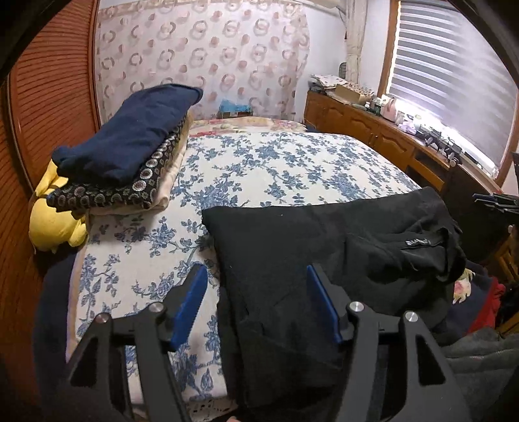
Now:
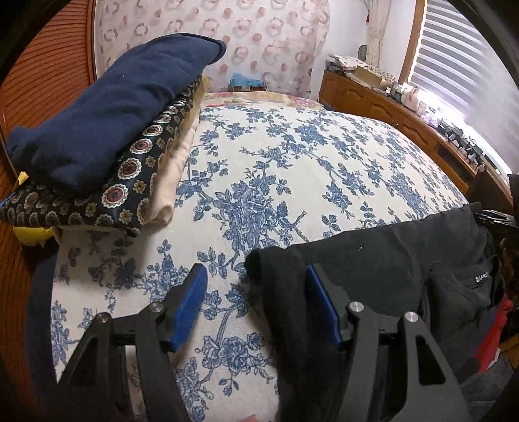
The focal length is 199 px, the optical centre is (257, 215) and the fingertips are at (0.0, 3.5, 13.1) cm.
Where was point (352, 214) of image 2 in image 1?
[284, 200]
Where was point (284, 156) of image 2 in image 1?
[242, 169]
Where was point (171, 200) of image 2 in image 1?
[167, 195]
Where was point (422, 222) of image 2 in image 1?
[347, 203]
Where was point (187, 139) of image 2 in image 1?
[177, 161]
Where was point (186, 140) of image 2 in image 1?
[176, 162]
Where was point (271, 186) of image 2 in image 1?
[229, 187]
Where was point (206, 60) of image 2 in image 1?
[188, 104]
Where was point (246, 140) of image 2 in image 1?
[217, 160]
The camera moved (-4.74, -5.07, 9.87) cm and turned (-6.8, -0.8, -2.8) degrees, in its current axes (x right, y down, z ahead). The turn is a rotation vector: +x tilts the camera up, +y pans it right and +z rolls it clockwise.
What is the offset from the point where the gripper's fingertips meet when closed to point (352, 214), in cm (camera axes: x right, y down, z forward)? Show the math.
Match in image 1: (284, 200)
Lens distortion: too large to triangulate
Estimated depth ~ 17.8 cm
Right of the camera ~ 9.2 cm
Down from the camera ~ -0.2 cm
From the fingertips = (right, down, depth) - fingertips = (9.2, -0.2, 17.8) - (0.0, 3.5, 13.1) = (9.2, -3.7, 4.7) cm
Between the fingers? no
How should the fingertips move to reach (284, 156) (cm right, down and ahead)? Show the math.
Match in image 1: (242, 169)
Lens distortion: small
With the camera's turn undone = (242, 169) rotated by (6.8, 0.8, 2.8) degrees = (247, 143)
Parallax in x = 247 - 284 = -37 px
Pixels from centre = 247 - 257 = -10 px
Depth = (focal length * move right - pixels from centre * move ahead) / parallax = (199 * (-4.74) - (-10) * 9.87) / (-37) = (-943.26 - (-98.7)) / (-37) = -844.56 / (-37) = 22.8 cm
Right of the camera ~ 3.2 cm
Down from the camera ~ -7.0 cm
From the fingertips = (right, down, depth) - fingertips = (3.2, -7.0, 22.8) - (0.0, 3.5, 13.1) = (3.2, -10.5, 9.7) cm
Between the fingers? no
